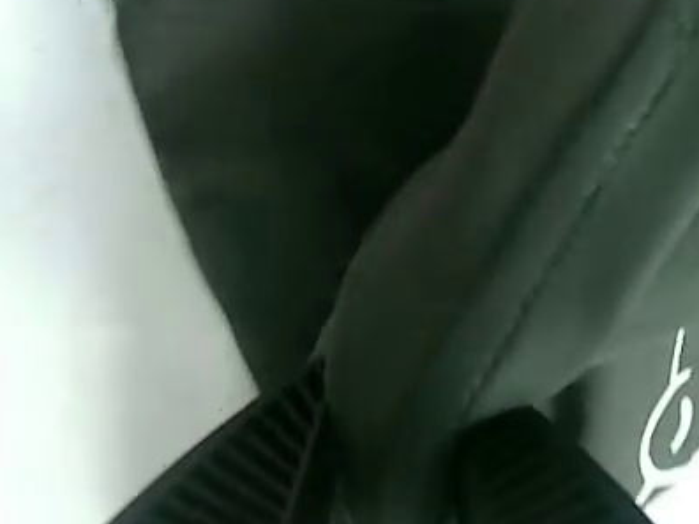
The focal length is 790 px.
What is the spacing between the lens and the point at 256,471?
104 millimetres

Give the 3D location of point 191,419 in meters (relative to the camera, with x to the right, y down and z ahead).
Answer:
(-0.039, 0.039, 0.202)

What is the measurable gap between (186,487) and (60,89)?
0.12 meters

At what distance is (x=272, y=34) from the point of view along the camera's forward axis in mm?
163

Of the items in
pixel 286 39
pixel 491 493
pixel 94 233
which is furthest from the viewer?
pixel 94 233

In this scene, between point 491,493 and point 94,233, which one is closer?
point 491,493

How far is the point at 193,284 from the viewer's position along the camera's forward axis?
197 mm

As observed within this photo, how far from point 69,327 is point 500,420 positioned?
0.405 feet

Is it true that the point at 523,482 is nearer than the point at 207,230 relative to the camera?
Yes

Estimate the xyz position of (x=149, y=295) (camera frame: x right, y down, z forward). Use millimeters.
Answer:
(-48, 8, 197)

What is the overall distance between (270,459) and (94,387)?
0.11 meters

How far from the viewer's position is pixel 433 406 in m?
0.11

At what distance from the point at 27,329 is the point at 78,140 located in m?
0.05

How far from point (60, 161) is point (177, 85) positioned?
0.04 m

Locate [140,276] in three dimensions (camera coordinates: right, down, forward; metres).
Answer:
(-0.049, 0.003, 0.197)

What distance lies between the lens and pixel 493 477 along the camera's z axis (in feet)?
0.33

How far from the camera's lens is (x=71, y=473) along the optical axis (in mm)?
205

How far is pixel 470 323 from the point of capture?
4.23 inches

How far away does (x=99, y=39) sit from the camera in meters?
0.19

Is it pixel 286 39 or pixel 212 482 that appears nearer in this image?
pixel 212 482

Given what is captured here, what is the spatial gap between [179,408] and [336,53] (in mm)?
96

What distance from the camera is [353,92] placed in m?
0.16

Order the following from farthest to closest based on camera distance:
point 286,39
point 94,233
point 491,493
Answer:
point 94,233, point 286,39, point 491,493
